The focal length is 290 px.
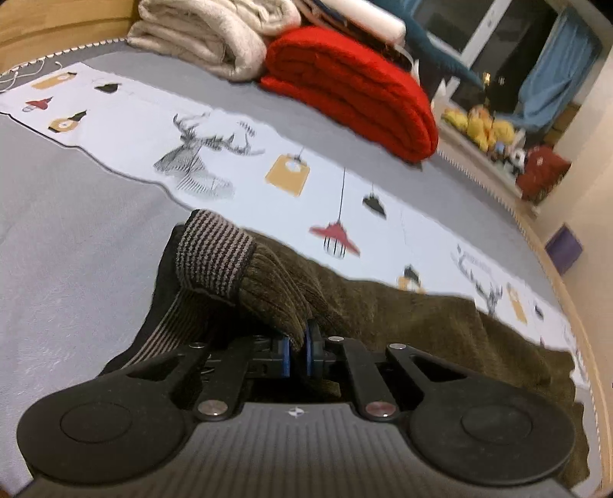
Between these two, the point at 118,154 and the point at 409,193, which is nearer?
the point at 118,154

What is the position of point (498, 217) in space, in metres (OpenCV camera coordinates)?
(0.859, -0.164, 0.995)

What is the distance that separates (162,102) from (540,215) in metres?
1.89

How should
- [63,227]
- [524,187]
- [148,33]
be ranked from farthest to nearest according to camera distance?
[524,187] → [148,33] → [63,227]

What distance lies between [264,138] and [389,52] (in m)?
0.56

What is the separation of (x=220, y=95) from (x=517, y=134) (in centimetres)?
184.1

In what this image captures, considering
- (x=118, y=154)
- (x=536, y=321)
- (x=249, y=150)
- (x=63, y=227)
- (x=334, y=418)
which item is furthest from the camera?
(x=536, y=321)

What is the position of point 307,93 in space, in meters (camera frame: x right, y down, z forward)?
(0.028, -0.473, 0.737)

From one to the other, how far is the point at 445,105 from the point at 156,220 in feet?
6.29

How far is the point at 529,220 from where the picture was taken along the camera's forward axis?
127.7 centimetres

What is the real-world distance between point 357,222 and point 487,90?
7.046 ft

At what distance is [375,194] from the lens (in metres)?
0.55

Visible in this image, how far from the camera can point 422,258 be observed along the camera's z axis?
1.519 ft

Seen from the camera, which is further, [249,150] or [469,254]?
[469,254]

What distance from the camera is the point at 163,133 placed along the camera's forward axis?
38.9 cm

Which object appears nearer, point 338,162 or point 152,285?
point 152,285

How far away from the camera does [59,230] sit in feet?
0.69

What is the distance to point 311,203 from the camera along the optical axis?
1.399 ft

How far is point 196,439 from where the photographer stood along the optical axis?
48 millimetres

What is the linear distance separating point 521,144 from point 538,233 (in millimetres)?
623

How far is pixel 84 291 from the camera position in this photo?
19.3 cm

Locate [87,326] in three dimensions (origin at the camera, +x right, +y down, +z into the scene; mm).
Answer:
(-169, 57, 177)

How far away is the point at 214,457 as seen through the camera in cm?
4.3
